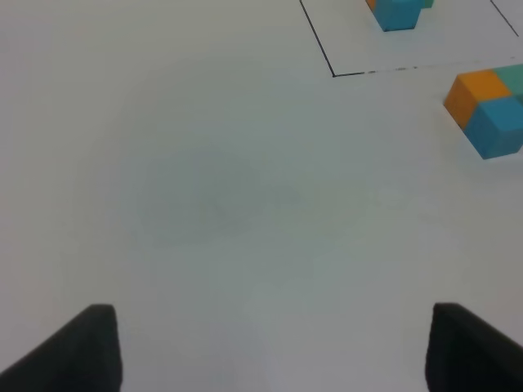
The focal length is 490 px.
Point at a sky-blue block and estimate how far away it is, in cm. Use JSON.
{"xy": [494, 126], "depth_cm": 45.0}
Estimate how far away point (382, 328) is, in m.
0.365
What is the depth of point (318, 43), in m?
0.567
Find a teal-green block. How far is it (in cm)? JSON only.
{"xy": [511, 75], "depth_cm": 49.2}
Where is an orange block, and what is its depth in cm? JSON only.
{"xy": [472, 87], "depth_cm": 47.9}
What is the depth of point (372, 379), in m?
0.342
